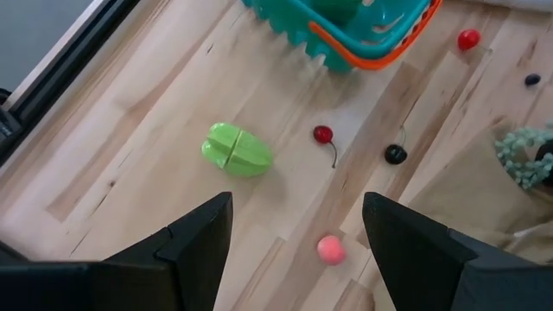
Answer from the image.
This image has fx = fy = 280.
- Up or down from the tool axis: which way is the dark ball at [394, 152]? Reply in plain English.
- In gripper coordinates, the vertical direction toward the dark ball at [394, 152] is down.
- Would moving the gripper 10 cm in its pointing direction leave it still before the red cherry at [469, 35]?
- yes
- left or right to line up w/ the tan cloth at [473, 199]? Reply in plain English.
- Relative to my fingers, the tan cloth at [473, 199] is on my right.
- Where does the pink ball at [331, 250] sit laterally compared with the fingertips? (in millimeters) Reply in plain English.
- Measured sideways from the fingers, the position of the pink ball at [331, 250] is 48 mm right.
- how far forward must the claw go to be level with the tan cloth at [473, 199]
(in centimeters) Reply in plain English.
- Along the gripper's pointing direction, the tan cloth at [473, 199] lies ahead of the fingertips by 21.6 cm.
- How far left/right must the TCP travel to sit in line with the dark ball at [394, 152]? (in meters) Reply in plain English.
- Relative to the jaws, the side-to-side position of the dark ball at [394, 152] is 0.130 m right.
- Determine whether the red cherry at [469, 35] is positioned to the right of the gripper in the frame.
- yes
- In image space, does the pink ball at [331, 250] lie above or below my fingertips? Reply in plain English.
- The pink ball at [331, 250] appears below the fingertips in the picture.
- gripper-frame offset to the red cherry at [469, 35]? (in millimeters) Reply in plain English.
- Measured from the fingertips in the gripper's frame, the red cherry at [469, 35] lies 240 mm right, 82 mm up and 301 mm forward.
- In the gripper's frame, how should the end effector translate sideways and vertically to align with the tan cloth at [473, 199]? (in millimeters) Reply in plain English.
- The sideways and vertical offset from the gripper's axis to the tan cloth at [473, 199] is 235 mm right and 113 mm down.
